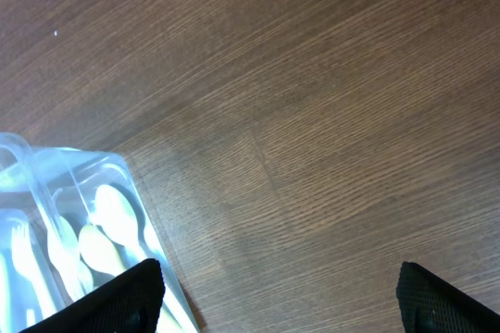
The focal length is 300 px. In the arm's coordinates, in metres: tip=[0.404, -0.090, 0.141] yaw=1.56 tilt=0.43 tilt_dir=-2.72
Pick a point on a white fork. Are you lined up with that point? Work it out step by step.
White fork: at (21, 251)
Spot straight below the gripper: (315, 201)
Gap right in the picture ≈ -0.305 m
Gap up in the picture ≈ -0.065 m
Picture right, in the arm's axes = (cos(yaw), sin(yaw)) = (cos(1.56), sin(1.56)) = (0.011, 1.000)
Picture up, in the arm's axes = (-sin(yaw), cos(yaw)) = (-1.000, 0.011)
Move = gap right × picture right + gap up × picture up = -0.305 × (0.011, 1.000) + (-0.065) × (-1.000, 0.011) = (0.062, -0.306) m
Target = tip + move = (0.404, -0.090) + (0.062, -0.306) = (0.466, -0.396) m
Length of the move = √(0.062² + (-0.306)²) = 0.312 m
Lined up (within 0.02 m)? 0.312 ≥ 0.02, so no
